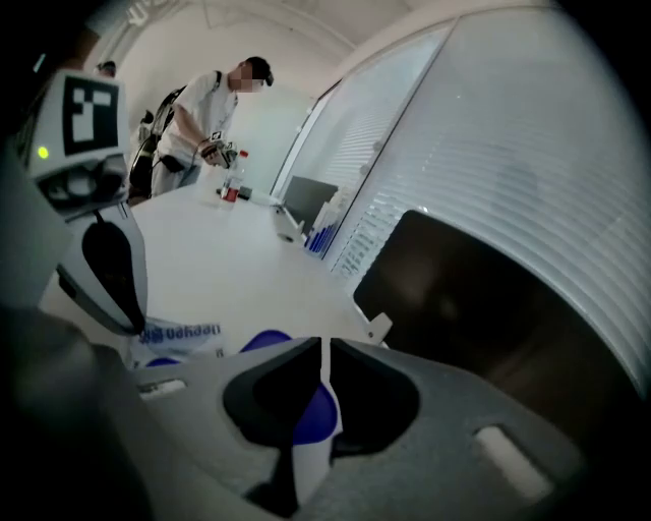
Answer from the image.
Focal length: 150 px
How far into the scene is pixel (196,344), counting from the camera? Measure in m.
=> 0.109 m
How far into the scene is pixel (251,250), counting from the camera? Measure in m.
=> 0.356 m
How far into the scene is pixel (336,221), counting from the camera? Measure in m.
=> 0.500 m
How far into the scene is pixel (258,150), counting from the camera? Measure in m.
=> 1.721 m
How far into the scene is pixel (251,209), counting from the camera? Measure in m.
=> 0.668 m
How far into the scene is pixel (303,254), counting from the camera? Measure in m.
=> 0.494 m
